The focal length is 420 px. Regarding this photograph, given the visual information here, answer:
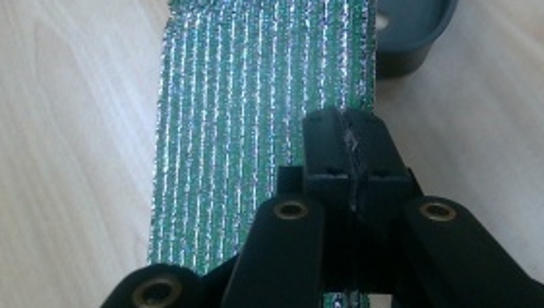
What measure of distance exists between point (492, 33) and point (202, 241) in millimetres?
167

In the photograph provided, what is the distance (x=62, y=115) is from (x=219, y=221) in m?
0.126

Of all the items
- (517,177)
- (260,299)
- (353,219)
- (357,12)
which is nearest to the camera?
(260,299)

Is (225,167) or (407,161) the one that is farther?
(407,161)

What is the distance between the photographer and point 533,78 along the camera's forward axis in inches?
7.60

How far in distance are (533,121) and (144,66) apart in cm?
19.5

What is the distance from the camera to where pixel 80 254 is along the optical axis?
217mm

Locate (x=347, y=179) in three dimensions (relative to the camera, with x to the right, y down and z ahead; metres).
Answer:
(0.014, 0.005, 0.079)

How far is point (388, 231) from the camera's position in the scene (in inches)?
3.10

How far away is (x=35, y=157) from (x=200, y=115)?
116 mm

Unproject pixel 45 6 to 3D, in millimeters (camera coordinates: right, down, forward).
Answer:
(-124, -81, 233)

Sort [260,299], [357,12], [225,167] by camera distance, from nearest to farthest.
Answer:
[260,299] → [357,12] → [225,167]

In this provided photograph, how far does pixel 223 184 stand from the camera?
14.9cm

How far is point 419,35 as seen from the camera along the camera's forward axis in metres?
0.201

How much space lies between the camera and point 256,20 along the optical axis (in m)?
0.142

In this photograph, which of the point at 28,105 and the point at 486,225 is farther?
the point at 28,105

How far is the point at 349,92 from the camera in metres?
0.116

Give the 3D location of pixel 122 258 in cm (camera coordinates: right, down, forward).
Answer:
(-7.2, 5.1, 21.4)

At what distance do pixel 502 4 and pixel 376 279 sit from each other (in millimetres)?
180

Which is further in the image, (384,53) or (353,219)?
(384,53)

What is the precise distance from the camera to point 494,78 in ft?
0.641

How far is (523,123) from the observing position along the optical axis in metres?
0.192

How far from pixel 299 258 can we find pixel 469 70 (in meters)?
0.173
